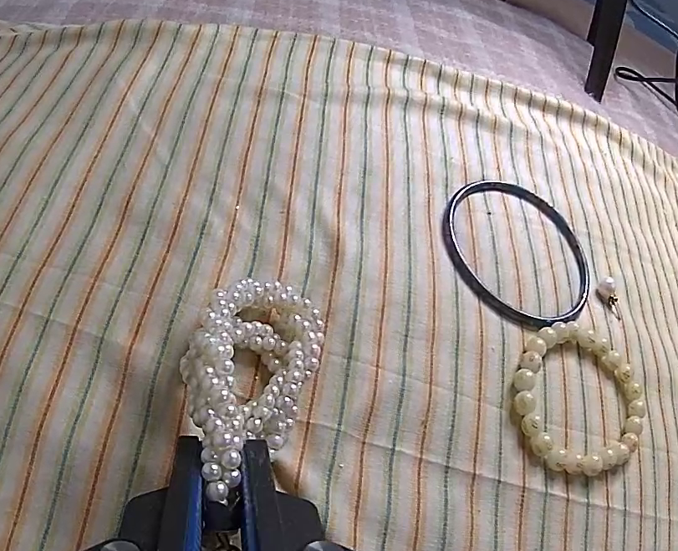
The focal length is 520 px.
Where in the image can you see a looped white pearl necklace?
[258,355]

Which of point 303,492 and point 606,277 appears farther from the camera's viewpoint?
point 606,277

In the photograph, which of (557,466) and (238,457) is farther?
(557,466)

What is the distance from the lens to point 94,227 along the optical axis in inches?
6.06

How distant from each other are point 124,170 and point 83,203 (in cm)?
2.0

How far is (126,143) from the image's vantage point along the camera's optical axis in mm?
177

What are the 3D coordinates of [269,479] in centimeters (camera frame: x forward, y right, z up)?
(9.8, -1.3, -4.1)

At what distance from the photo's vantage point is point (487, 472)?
0.146 metres

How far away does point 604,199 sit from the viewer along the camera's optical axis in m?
0.242

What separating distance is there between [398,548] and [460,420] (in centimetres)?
4.4

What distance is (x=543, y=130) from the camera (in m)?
0.255

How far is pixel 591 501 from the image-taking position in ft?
0.490

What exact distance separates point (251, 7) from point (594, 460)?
0.269 metres

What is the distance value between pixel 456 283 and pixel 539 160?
10.1 centimetres

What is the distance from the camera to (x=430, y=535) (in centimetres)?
13.1

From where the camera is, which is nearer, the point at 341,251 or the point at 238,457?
the point at 238,457

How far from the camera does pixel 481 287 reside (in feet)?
0.605

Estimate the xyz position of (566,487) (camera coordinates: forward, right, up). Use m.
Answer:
(0.150, 0.079, -0.066)
